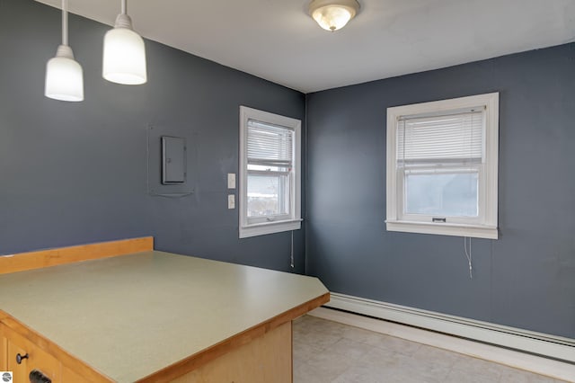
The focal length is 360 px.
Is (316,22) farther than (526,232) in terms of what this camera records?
No

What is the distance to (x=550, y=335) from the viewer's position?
2.73 metres

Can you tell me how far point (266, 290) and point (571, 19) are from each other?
2515 mm

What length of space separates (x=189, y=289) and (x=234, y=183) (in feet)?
5.79

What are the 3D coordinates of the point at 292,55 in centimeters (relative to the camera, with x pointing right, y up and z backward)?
(4, 108, -287)

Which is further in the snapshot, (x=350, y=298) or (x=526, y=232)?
(x=350, y=298)

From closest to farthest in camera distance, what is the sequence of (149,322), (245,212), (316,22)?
(149,322)
(316,22)
(245,212)

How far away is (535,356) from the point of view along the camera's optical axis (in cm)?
273

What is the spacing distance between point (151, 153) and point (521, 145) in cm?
281

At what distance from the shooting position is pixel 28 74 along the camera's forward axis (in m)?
1.93

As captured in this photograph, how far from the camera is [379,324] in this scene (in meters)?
3.40

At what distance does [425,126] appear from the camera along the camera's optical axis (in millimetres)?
3324

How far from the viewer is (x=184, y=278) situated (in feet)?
5.41

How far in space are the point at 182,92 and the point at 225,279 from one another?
168cm

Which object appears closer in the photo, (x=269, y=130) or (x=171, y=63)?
(x=171, y=63)

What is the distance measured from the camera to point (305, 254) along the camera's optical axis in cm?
410

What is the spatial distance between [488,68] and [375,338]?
2447mm

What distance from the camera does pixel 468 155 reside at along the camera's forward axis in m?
3.10

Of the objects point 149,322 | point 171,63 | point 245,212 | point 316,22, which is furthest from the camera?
point 245,212

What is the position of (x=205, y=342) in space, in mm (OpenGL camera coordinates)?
(-221, -405, -979)

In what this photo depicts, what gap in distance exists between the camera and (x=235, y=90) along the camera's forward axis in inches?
126

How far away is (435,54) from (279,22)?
134 centimetres

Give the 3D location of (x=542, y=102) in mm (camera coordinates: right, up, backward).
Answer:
(1944, 675, -2771)
